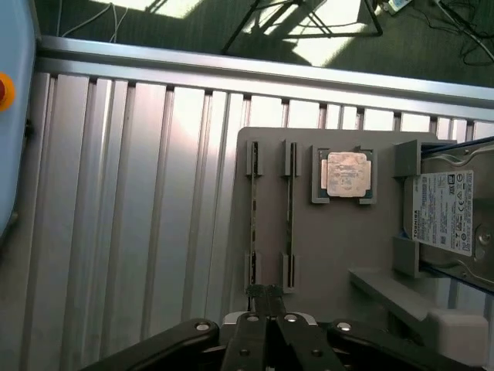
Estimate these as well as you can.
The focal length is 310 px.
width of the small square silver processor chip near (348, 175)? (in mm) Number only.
43

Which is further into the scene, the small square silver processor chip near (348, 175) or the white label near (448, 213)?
small square silver processor chip

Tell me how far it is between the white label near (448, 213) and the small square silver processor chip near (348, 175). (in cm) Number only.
9.0

